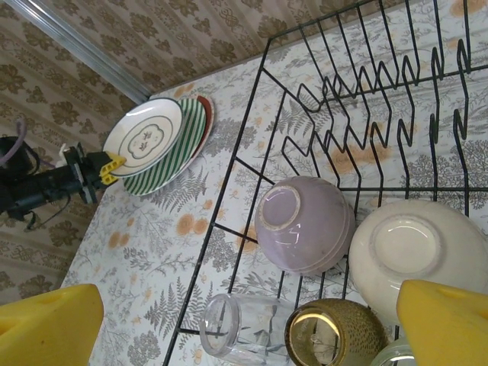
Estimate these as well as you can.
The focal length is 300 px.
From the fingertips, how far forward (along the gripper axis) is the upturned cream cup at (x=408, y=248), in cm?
About 11.2 cm
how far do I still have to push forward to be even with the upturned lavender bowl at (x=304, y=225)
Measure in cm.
About 17.6 cm
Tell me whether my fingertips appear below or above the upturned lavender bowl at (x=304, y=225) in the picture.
Below
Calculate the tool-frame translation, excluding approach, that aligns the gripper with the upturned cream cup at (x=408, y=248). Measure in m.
Right by 0.123 m; down by 0.069 m
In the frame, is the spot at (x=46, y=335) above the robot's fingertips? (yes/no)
No
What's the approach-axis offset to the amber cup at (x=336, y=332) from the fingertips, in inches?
About 3.0 in
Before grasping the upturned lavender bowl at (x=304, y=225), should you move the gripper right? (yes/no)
Yes
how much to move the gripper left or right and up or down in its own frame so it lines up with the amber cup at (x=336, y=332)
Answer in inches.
Right by 2.5 in; down by 4.5 in
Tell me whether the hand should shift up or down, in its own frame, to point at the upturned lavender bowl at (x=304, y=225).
Down
